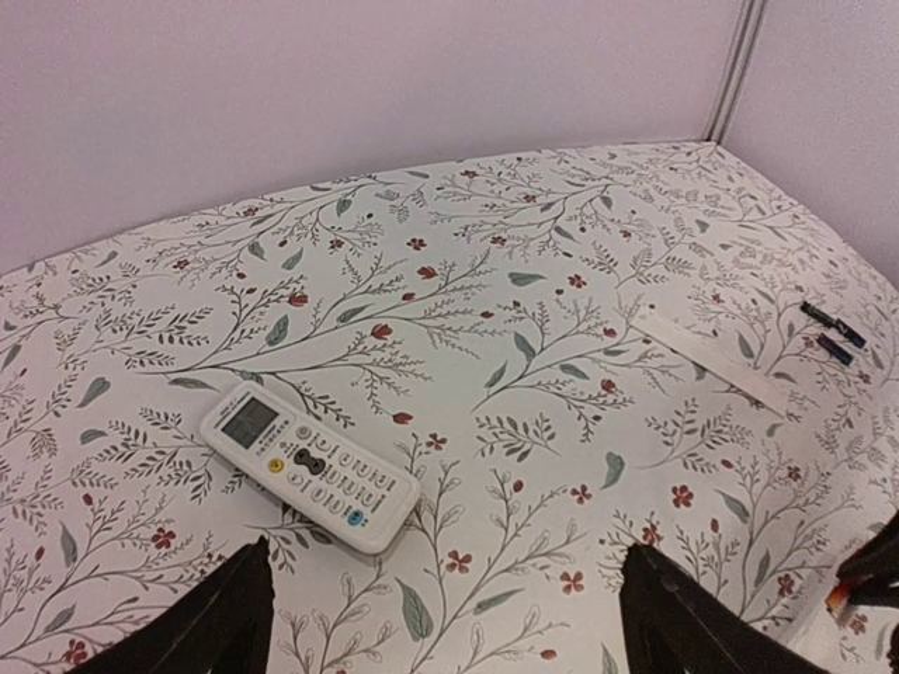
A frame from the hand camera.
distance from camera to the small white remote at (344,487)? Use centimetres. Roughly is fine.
23 centimeters

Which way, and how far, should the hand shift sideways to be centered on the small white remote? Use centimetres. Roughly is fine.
left by 5 centimeters

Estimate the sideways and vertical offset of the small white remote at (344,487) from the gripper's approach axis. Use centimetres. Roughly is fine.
left by 5 centimeters, down by 9 centimeters

